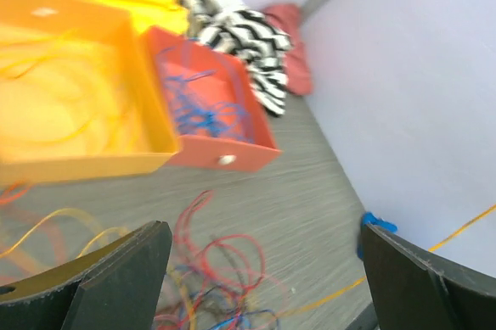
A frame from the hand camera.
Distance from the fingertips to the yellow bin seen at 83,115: 0.338 meters.
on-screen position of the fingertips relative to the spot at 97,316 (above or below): Above.
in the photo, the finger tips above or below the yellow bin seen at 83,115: Below.
